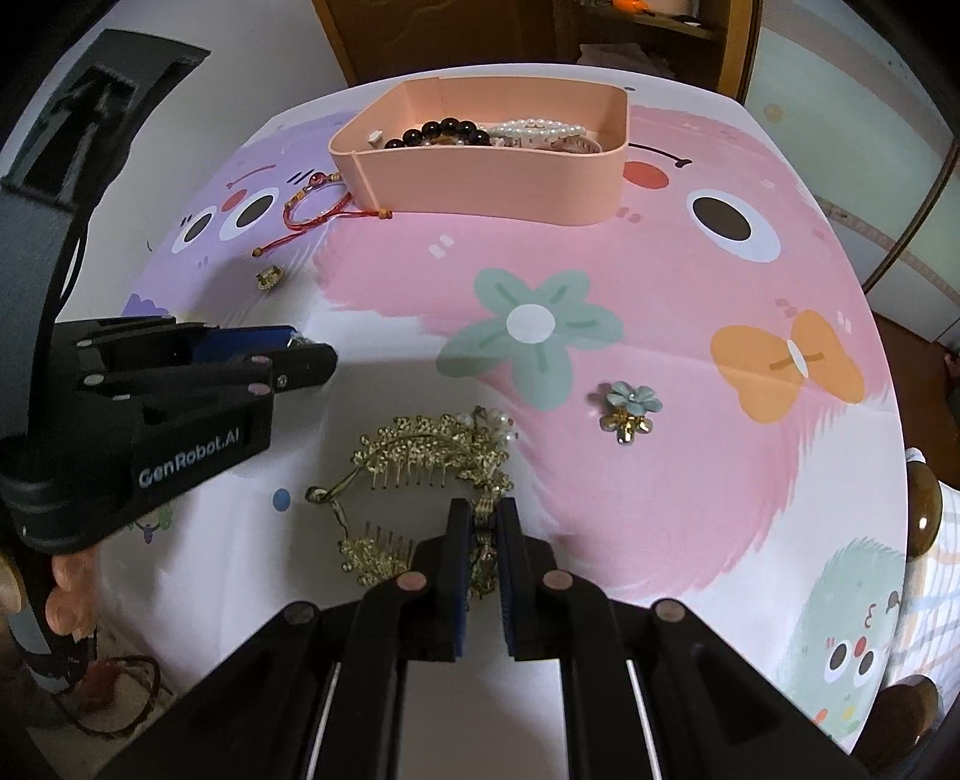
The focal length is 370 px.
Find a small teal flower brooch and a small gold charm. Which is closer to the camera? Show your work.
Small teal flower brooch: at (631, 404), depth ≈ 12.9 cm
Small gold charm: at (268, 277), depth ≈ 19.0 cm
Compare the depths: 12.9 < 19.0
Closer to the camera: small teal flower brooch
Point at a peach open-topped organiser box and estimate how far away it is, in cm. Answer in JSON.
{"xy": [538, 185], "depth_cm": 15.4}
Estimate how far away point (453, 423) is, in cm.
13.9
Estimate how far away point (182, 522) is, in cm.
14.8
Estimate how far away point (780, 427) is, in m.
0.123
